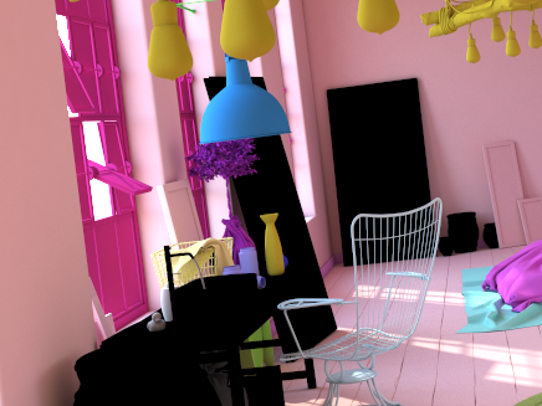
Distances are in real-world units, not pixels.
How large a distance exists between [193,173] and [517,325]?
9.78ft

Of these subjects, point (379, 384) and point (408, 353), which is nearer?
point (379, 384)

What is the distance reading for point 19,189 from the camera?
4689mm

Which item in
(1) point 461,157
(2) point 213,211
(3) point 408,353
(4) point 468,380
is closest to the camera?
(4) point 468,380

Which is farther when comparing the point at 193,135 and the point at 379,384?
the point at 193,135

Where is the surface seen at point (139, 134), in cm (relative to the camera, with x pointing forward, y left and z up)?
(685, 81, 42)

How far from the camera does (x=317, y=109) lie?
1388cm

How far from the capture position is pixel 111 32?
677cm

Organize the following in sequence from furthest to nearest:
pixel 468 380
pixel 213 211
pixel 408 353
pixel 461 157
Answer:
pixel 461 157 → pixel 213 211 → pixel 408 353 → pixel 468 380

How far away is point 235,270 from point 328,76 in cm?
799

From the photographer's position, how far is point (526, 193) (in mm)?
13493

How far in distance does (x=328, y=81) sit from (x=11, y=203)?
9.51 m

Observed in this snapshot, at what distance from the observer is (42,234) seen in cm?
489

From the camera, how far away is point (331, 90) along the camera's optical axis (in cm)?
1376

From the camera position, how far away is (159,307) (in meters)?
6.92

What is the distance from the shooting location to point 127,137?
22.5ft

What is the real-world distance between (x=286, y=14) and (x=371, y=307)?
4.11 meters

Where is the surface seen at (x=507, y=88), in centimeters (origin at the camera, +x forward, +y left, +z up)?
(1343, -293, 141)

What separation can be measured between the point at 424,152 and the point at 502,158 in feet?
3.18

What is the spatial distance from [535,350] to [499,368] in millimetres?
481

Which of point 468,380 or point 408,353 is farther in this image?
point 408,353

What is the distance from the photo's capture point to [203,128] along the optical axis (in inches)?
243

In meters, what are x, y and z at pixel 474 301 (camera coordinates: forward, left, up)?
(9.86, -1.82, -0.88)
